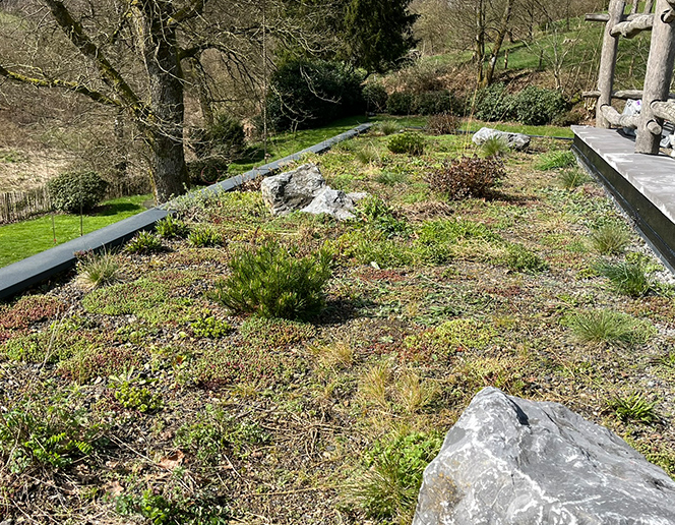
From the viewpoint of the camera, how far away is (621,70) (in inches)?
834

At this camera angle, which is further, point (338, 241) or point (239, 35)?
point (239, 35)

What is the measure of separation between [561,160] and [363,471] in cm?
796

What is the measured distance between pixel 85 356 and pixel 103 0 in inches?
442

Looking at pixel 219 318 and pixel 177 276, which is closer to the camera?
pixel 219 318

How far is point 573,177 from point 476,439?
21.7 feet

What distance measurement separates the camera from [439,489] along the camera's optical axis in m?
2.05

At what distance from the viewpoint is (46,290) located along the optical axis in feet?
15.5

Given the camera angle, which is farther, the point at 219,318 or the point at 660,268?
the point at 660,268

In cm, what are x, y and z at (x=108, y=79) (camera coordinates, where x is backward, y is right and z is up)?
(-915, -334, 265)

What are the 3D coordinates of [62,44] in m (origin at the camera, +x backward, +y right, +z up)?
(-12.58, -5.50, 4.36)

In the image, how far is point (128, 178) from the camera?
14.2 meters

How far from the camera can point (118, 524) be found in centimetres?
233

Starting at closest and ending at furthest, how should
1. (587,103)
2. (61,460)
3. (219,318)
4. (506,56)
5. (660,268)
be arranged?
(61,460) → (219,318) → (660,268) → (587,103) → (506,56)

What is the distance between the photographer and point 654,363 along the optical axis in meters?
3.44

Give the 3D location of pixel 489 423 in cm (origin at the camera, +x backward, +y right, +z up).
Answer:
(-214, 52, -55)

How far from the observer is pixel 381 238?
19.2 ft

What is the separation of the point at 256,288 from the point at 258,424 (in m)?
1.25

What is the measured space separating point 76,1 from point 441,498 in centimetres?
1359

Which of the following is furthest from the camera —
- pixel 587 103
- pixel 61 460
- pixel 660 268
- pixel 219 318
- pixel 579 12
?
pixel 579 12

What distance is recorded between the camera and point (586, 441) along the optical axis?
221 centimetres

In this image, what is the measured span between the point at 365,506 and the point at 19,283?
3.38 metres

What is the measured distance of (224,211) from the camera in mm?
6985
